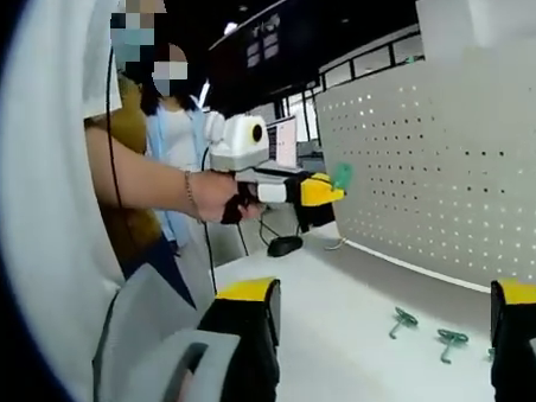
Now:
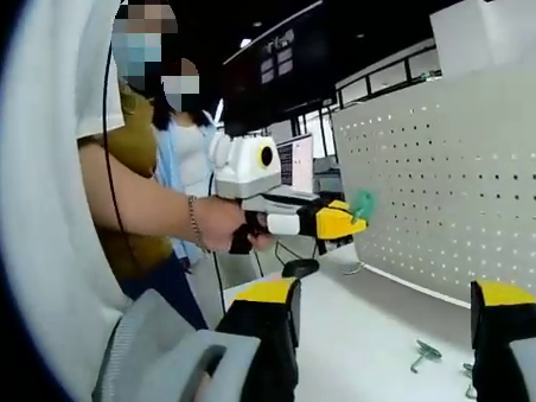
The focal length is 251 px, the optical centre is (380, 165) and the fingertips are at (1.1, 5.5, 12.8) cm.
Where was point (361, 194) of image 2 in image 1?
[339, 166]
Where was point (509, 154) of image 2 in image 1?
[490, 134]
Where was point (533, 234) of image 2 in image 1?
[518, 209]
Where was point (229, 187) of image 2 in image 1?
[223, 161]
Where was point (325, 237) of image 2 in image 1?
[309, 206]
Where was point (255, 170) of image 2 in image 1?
[247, 145]
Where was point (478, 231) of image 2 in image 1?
[463, 207]
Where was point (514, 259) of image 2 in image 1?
[500, 233]
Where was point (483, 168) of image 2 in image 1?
[465, 147]
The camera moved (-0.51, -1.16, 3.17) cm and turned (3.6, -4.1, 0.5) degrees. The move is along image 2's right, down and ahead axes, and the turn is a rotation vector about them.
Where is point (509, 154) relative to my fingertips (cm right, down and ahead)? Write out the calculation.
Same point in image 1: (490, 134)
Lens distortion: too large to triangulate
Estimated depth ≈ 28.1 cm
Right of the camera ≈ 15.9 cm
Down from the camera ≈ -1.3 cm
From the fingertips = (right, down, depth) − fingertips = (15.9, -1.3, 28.1) − (1.1, 5.5, 12.8) = (14.8, -6.8, 15.3) cm
Would closing now pinch that exact spot? no
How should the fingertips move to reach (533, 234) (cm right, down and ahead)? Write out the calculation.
Same point in image 1: (518, 209)
Lens distortion: too large to triangulate
Estimated depth ≈ 26.8 cm
Right of the camera ≈ 19.4 cm
Down from the camera ≈ 8.8 cm
From the fingertips = (right, down, depth) − fingertips = (19.4, 8.8, 26.8) − (1.1, 5.5, 12.8) = (18.3, 3.3, 14.0) cm
Would closing now pinch that exact spot? no
